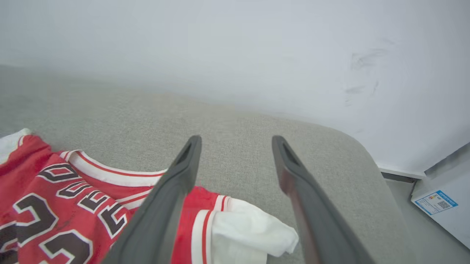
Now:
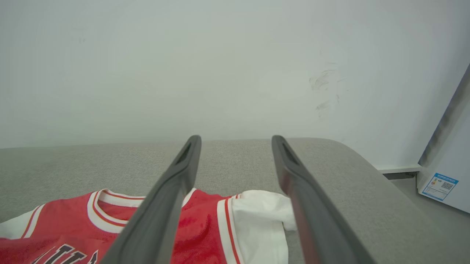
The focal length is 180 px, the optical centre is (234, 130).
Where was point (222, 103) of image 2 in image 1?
[238, 58]
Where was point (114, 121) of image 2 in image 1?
[109, 51]
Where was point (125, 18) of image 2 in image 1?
out of view
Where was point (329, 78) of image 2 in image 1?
[377, 59]
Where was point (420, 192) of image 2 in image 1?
[413, 200]
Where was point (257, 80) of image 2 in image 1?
[287, 39]
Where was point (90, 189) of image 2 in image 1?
[63, 145]
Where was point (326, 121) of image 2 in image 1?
[350, 108]
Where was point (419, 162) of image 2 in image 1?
[425, 172]
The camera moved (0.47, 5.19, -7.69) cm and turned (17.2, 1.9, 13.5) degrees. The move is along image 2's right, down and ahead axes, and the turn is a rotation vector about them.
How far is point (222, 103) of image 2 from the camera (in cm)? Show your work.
Match in image 1: (238, 58)
Lens distortion: small
With the camera's turn undone = (238, 58) rotated by (-17.2, -1.9, -13.5) degrees = (222, 117)
Shift in y = 117 - 103 = 14 px
Pixels from centre = 117 - 130 = -13 px
Depth = (focal length · move down - pixels from centre · move ahead) / shift = (180 · 5.19 - (-13) · (-7.69)) / 14 = (934.2 - 99.97) / 14 = 834.23 / 14 = 59.6 cm
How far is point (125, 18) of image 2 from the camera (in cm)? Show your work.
Match in image 1: out of view, so can't triangulate
Depth by eye ≈ 48.2 cm
